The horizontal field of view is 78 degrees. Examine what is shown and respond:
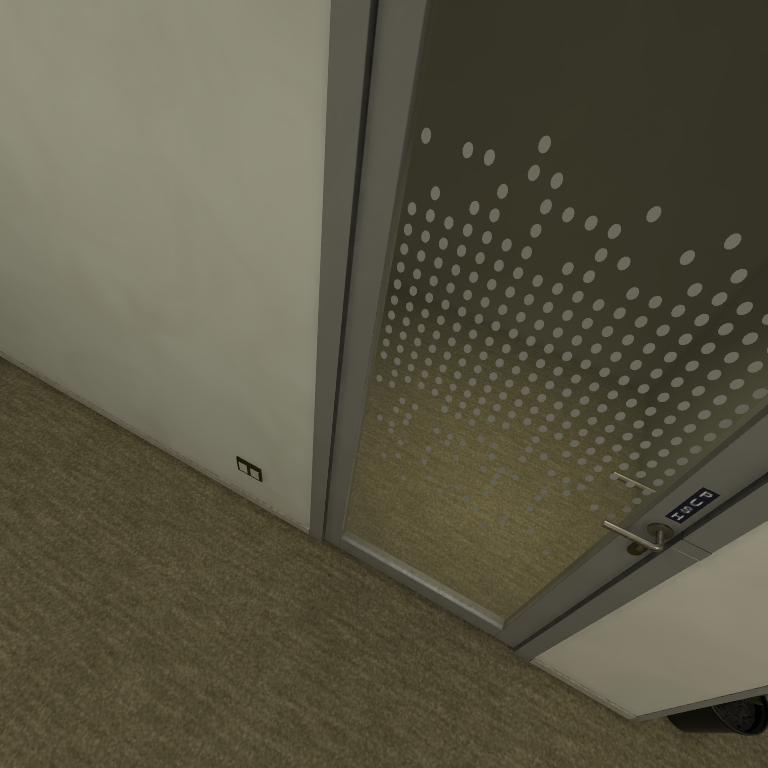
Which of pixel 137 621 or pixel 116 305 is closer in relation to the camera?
pixel 116 305

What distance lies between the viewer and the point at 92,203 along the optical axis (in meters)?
1.242

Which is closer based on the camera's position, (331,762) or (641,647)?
(641,647)

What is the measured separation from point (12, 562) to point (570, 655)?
6.889 feet

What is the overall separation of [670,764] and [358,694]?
3.712ft

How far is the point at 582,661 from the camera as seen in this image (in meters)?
1.626

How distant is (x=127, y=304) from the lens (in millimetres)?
1497

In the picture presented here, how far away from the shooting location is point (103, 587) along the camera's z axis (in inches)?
70.38

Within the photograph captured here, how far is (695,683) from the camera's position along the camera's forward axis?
138.4 centimetres

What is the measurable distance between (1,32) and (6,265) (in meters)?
0.970

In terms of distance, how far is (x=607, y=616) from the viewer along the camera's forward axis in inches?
53.99

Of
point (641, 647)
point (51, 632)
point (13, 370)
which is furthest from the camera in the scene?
point (13, 370)

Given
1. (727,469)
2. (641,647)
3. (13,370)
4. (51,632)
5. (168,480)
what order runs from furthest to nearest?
(13,370), (168,480), (51,632), (641,647), (727,469)

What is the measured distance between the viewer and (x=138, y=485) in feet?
6.798

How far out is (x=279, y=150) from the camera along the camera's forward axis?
873 millimetres

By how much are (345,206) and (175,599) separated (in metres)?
1.644

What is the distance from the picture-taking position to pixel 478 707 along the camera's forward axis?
5.567 ft

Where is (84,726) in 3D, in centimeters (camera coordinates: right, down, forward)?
(-96.7, 110.6, 151.6)

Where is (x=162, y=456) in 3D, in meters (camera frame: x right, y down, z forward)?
(-1.028, 0.337, 2.180)

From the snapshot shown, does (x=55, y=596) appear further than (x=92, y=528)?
No

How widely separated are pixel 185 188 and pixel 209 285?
0.258m

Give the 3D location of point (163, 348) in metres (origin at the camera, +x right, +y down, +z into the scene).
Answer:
(-0.740, -0.119, 1.575)

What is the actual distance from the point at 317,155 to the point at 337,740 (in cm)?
177.1
